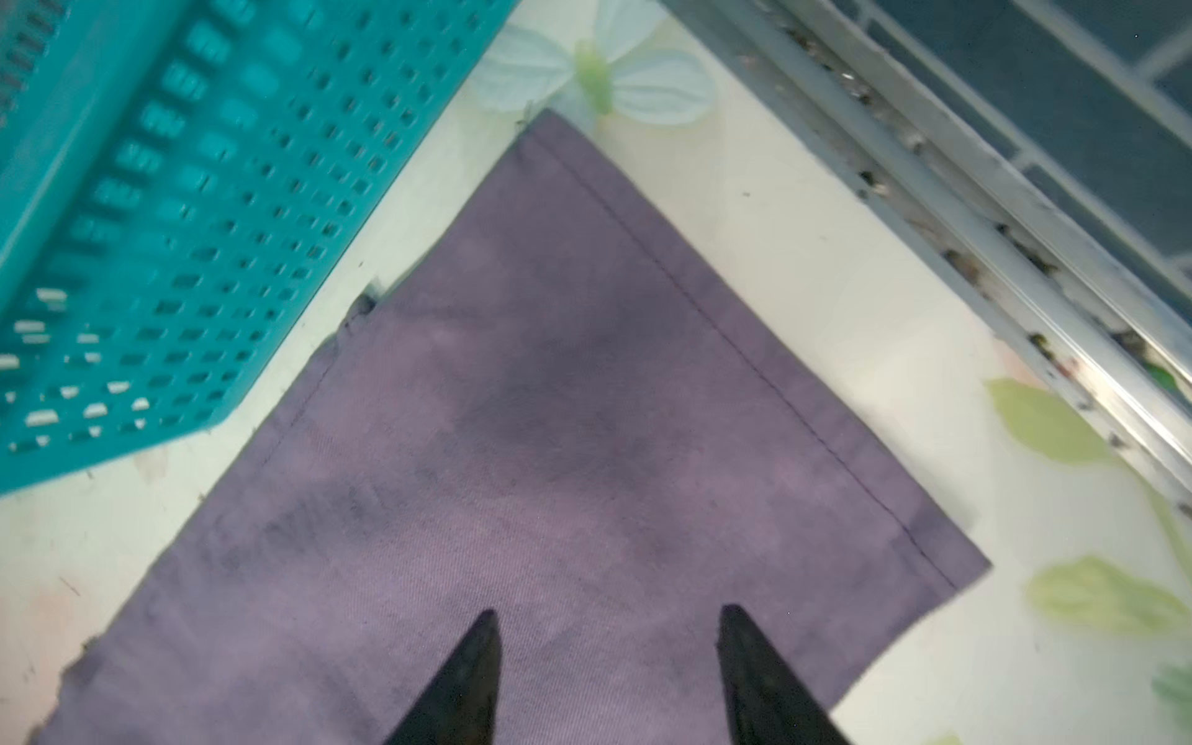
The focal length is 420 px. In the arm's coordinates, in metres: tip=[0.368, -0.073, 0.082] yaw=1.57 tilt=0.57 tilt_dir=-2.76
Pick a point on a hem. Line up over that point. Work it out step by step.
Hem: at (741, 349)
Spot straight below the gripper: (643, 534)
Gap right in the image ≈ 0.037 m
Gap up in the image ≈ 0.067 m
Image right, in the arm's axes = (cos(yaw), sin(yaw)) = (cos(1.57), sin(1.57)) = (0.001, 1.000)
Image up, in the arm's axes = (-sin(yaw), cos(yaw)) = (-1.000, 0.001)
Move = gap right · image right + gap up · image up = 0.037 · (0.001, 1.000) + 0.067 · (-1.000, 0.001) = (-0.067, 0.037) m
Goal = tip + move = (0.368, -0.073) + (-0.067, 0.037) = (0.301, -0.036) m
Length of the move = √((-0.067)² + 0.037²) = 0.077 m
Lined up already (within 0.02 m)? 0.077 ≥ 0.02, so no
